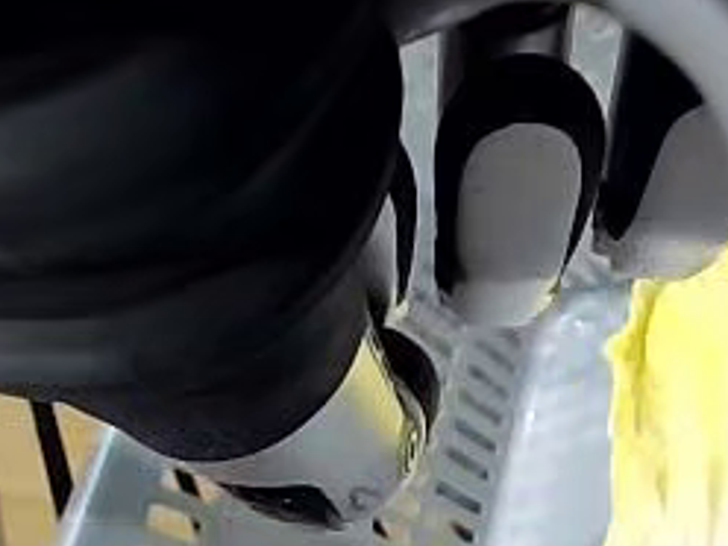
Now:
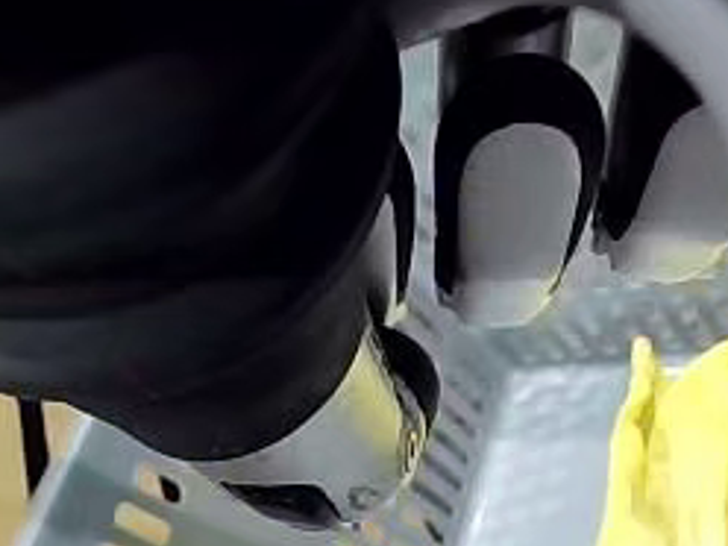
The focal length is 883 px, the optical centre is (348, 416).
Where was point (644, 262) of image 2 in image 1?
on the gripper
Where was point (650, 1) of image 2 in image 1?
on the gripper
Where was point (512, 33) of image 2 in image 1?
on the gripper
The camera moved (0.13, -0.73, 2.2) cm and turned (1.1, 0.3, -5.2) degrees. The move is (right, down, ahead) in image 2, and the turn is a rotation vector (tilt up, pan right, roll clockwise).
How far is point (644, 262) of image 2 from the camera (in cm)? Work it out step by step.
In image 1: it moves with the camera, so can't triangulate
Depth ~ 10.5 cm
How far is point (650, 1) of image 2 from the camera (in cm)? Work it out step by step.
In image 1: it moves with the camera, so can't triangulate
Depth ~ 5.9 cm
